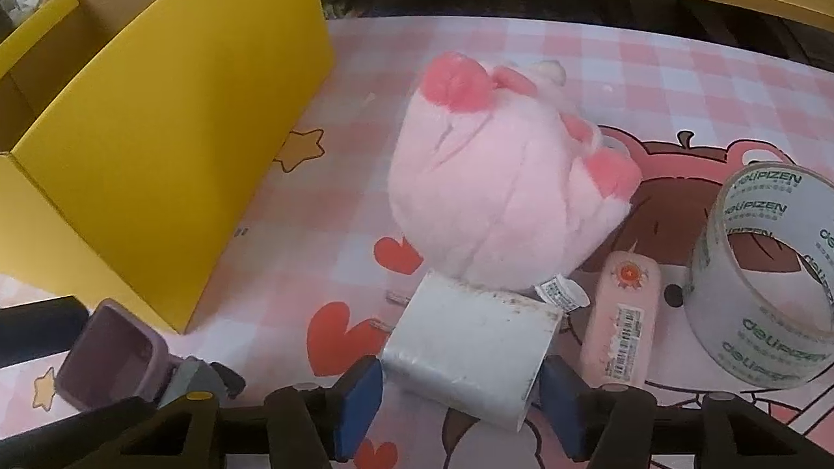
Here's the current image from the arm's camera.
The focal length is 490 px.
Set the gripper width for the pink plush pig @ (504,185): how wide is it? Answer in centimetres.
7.3 cm.
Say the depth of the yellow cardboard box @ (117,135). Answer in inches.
5.7 in.
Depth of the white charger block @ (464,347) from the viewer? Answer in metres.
0.140 m.
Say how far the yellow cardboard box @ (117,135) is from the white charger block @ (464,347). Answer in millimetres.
147 mm.
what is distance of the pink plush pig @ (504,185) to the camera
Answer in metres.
0.147 m.
